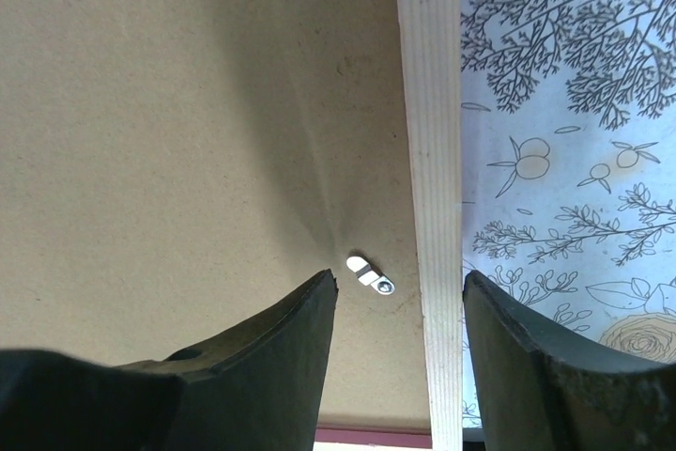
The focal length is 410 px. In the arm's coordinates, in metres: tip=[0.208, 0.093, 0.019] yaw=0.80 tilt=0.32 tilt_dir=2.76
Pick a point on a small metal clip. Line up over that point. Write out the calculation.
Small metal clip: at (370, 277)
Going straight down, the gripper lands at: (401, 264)
Offset right in the image ≈ -0.011 m
Offset up in the image ≈ -0.007 m
Image right, in the arm's axes = (cos(yaw), sin(yaw)) = (cos(0.80), sin(0.80)) = (0.697, 0.717)
Image up, in the arm's axes = (-sin(yaw), cos(yaw)) = (-0.717, 0.697)
Move = offset right × image right + offset up × image up = -0.011 × (0.697, 0.717) + (-0.007) × (-0.717, 0.697) = (-0.003, -0.013) m
Target = tip + move = (0.208, 0.093) + (-0.003, -0.013) = (0.205, 0.080) m
Length of the move = √((-0.003)² + (-0.013)²) = 0.013 m
Lined up already (within 0.02 m)? 0.013 < 0.02, so yes
